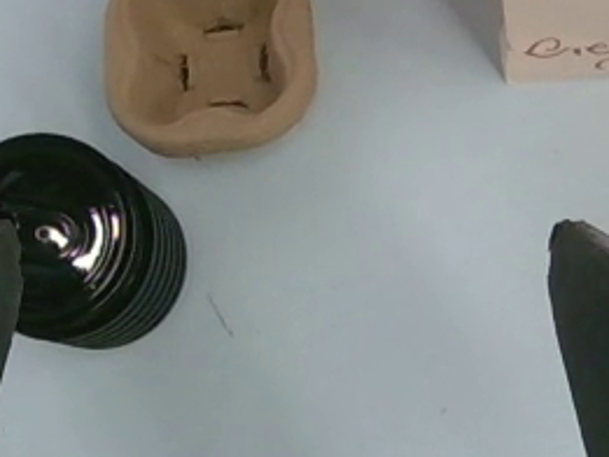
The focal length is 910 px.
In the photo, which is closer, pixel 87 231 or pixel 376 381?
pixel 87 231

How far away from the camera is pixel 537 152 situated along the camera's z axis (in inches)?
18.32

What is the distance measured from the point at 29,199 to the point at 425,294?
19.8cm

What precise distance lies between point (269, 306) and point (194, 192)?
0.248 feet

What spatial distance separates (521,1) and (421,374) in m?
0.189

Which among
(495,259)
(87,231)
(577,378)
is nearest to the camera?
(577,378)

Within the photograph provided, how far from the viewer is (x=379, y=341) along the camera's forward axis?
1.525 ft

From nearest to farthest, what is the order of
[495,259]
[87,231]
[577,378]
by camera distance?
[577,378]
[87,231]
[495,259]

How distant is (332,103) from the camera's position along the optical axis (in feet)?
1.614

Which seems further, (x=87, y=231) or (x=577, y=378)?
(x=87, y=231)

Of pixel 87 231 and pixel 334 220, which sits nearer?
pixel 87 231

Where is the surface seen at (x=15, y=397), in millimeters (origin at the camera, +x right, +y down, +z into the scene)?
(-156, 90, 499)

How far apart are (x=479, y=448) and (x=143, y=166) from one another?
229 millimetres

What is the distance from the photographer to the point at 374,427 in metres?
0.458

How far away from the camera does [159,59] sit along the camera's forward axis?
474 millimetres

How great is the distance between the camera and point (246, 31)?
0.487 meters

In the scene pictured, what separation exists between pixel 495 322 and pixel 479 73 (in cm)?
13.0

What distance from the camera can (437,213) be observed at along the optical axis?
470 mm

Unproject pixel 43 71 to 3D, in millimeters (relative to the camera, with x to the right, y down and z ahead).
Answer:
(-155, -94, 533)

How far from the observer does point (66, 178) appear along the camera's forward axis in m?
0.416

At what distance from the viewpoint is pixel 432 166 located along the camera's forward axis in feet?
1.557

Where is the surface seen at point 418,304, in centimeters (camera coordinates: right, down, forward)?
(5.7, 3.7, 46.4)

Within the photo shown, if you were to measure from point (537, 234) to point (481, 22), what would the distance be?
11.8 cm
